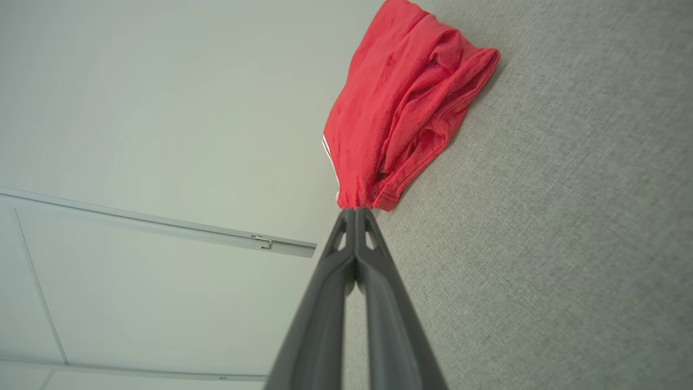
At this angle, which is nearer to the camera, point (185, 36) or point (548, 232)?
point (548, 232)

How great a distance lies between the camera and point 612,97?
0.367 feet

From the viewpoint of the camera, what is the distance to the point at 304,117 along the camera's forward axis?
2.283 feet

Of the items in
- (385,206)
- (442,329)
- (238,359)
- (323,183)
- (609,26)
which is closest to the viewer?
(609,26)

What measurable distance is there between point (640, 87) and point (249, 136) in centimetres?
70.3

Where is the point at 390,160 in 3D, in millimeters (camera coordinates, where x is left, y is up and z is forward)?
(-38, 28, 225)

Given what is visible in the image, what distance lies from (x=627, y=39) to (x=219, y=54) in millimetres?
639

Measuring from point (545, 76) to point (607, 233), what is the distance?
8.5cm

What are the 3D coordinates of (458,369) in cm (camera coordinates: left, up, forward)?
(-6.9, -10.8, 16.1)

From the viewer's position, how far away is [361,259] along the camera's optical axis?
77mm

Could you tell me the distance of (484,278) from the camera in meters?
0.155

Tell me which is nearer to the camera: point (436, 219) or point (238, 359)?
point (436, 219)

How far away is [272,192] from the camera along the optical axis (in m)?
0.801

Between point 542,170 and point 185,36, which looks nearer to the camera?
point 542,170

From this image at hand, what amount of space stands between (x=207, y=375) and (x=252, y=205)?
3.703 ft

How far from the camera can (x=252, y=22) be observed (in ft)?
1.766

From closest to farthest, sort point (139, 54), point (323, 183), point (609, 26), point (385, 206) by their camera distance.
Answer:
point (609, 26) < point (385, 206) < point (139, 54) < point (323, 183)

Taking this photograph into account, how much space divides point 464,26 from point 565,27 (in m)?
0.086

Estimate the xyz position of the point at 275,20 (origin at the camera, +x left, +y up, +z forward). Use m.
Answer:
(0.144, 0.355, 0.544)

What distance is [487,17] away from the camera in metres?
0.189

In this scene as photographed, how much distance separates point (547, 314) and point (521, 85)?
4.85 inches

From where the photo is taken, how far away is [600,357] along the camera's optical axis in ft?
0.351

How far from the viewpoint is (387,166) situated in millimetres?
230
